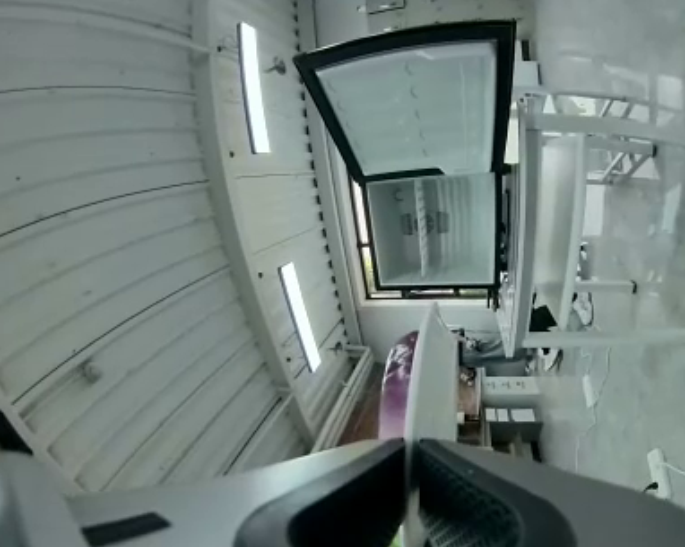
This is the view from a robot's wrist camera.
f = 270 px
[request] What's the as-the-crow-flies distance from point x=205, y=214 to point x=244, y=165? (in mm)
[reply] They're about 701 mm apart.
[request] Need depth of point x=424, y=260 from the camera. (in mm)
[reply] Estimated at 1010 mm.
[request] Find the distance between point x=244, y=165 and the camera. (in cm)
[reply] Around 271.1 cm.
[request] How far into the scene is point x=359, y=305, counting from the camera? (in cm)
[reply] Maybe 450.8 cm.
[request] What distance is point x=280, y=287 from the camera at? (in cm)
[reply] About 318.4 cm from the camera.
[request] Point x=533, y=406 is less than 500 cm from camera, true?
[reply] yes
